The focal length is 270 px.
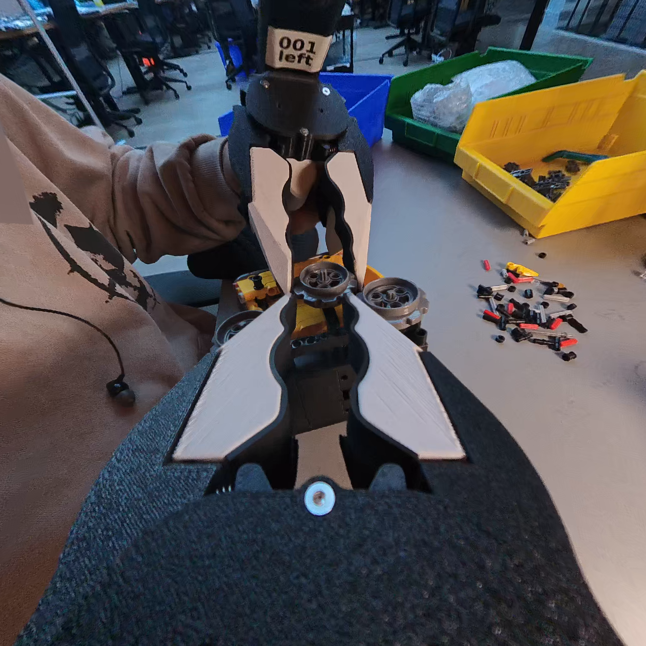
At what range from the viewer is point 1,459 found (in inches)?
5.28

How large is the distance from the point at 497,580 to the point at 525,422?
9.39 inches

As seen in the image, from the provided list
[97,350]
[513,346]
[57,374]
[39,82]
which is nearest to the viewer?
[57,374]

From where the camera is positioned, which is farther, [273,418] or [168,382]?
[168,382]

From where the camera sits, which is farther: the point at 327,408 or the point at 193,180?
the point at 193,180

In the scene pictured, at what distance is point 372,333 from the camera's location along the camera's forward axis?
10.4 centimetres

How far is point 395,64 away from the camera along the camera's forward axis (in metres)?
3.643

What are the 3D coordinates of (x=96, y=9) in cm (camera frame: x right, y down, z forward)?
(-228.9, -316.6, 273.8)

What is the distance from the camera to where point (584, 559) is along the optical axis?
17.6 cm

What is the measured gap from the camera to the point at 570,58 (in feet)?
1.608

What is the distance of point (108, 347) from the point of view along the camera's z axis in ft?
0.659

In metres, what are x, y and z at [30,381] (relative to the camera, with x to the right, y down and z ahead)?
(-0.166, 0.033, 0.154)

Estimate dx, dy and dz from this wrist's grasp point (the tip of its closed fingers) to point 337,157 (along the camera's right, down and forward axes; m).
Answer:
(0.010, -0.102, 0.038)

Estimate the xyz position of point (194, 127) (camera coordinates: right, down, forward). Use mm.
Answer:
(-1380, -2112, 2921)

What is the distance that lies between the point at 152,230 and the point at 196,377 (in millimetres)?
295

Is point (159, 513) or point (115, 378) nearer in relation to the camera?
point (159, 513)

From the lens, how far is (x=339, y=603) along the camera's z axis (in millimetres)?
40

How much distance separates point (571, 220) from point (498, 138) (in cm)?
19.4

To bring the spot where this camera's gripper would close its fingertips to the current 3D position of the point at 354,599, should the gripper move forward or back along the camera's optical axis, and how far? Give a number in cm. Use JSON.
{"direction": "back", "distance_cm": 11.3}

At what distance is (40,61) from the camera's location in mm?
2560

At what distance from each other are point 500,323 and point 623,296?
14.4 centimetres

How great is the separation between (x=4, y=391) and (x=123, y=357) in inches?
2.70

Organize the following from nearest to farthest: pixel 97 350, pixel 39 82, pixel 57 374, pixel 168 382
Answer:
pixel 57 374 < pixel 97 350 < pixel 168 382 < pixel 39 82

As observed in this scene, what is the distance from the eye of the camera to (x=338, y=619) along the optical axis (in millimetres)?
38

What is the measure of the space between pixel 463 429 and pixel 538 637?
0.036 meters

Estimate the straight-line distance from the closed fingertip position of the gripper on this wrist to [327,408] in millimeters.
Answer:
82

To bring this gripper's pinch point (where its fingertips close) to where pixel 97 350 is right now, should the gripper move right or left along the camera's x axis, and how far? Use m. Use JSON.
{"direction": "left", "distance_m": 0.161}
